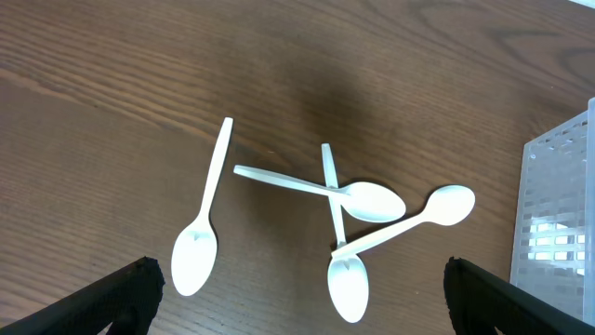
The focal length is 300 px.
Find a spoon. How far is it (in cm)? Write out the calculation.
Pixel: (195, 247)
Edge pixels: (183, 295), (228, 117)
Apparent span = √((228 - 183)² + (295 - 117)²) = 184 px
True span ≈ 17.1 cm
Distance from the camera = focal length × true span / apparent span = 300 × 17.1 / 184 = 27.9 cm
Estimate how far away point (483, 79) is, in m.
0.362
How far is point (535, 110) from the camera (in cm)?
35.9
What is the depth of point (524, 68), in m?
0.375
